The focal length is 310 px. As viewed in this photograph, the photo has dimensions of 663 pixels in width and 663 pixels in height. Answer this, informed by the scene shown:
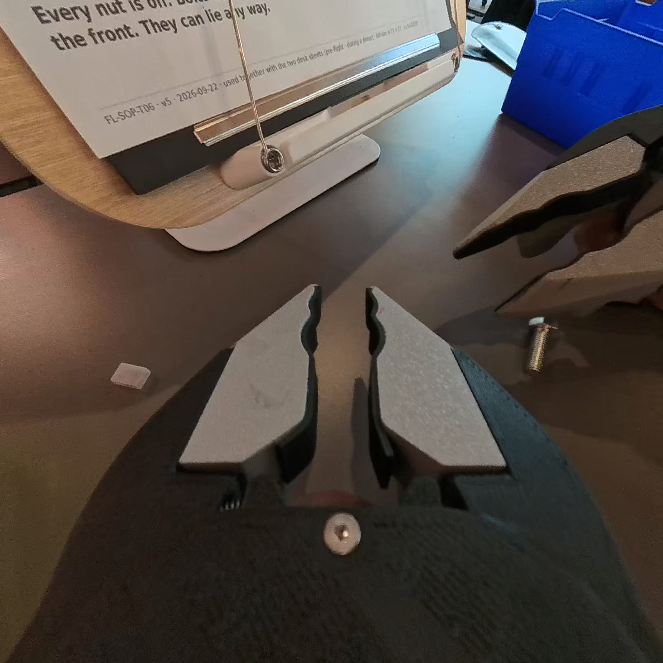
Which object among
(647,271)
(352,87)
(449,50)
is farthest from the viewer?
(449,50)

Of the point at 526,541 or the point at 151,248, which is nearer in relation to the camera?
the point at 526,541

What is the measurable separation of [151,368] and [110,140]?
4.64 inches

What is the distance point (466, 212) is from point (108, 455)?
1.011 ft

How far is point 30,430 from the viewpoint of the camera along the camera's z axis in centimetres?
16.6

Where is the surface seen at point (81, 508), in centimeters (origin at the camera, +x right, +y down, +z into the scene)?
(-11.3, 8.0, 14.9)

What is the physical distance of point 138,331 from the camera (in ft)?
0.645

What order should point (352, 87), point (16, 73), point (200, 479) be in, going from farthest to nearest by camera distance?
point (352, 87), point (16, 73), point (200, 479)

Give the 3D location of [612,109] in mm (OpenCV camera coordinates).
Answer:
(277, -219, 283)

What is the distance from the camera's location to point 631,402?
185mm

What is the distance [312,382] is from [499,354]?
162mm

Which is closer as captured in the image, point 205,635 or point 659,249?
point 205,635

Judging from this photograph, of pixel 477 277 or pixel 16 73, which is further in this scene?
pixel 477 277

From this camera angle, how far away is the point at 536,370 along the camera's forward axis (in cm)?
18.8

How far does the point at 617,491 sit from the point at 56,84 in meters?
0.297

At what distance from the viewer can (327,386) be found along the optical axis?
0.183 meters

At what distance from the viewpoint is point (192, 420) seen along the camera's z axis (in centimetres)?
7.5

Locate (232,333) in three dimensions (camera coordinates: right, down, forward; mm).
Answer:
(-62, 1, 199)

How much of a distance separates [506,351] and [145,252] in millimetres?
262

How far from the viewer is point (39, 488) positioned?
153 mm

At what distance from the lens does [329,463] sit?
0.162 m

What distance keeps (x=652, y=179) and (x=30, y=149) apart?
269mm

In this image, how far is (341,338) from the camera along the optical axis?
0.200m
